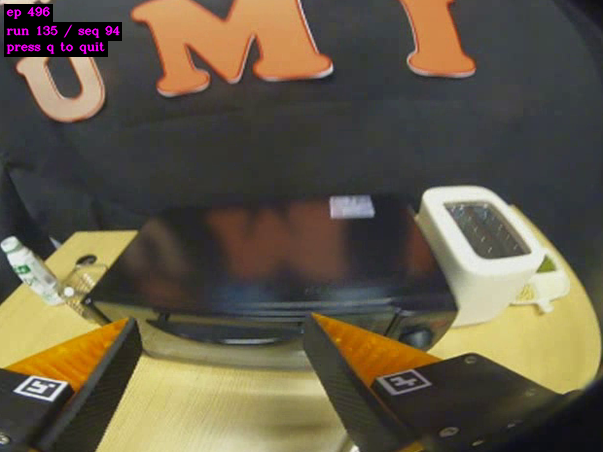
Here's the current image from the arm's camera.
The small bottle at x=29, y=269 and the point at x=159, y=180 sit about 14 inches from each other.
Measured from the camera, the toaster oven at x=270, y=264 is 13 inches away.
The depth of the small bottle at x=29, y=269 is 17 inches.
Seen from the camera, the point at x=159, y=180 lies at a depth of 25 inches.
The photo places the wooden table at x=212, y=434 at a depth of 12 inches.
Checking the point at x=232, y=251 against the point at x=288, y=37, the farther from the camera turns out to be the point at x=288, y=37.
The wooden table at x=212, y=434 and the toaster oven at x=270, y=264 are 10 inches apart.
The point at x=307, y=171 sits 23 inches from the camera.
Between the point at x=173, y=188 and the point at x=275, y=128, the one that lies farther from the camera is the point at x=173, y=188.
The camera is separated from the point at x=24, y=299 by 20 inches.
